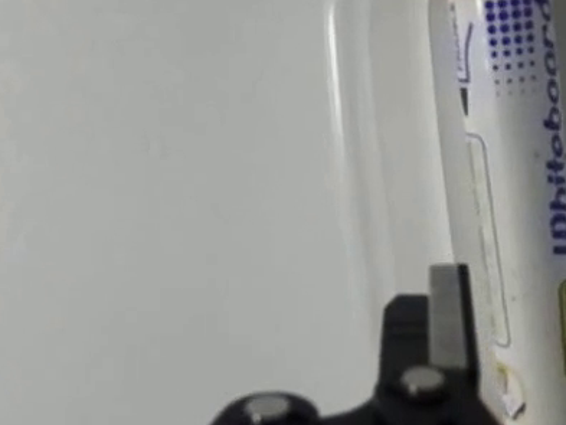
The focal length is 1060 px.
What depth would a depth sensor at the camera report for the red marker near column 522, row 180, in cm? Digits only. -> 19.7
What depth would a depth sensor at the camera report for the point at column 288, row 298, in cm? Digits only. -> 22.6
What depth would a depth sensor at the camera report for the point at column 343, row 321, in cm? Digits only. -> 22.6
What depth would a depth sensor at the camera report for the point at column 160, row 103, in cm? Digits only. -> 21.9
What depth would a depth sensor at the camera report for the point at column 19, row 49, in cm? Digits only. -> 22.0
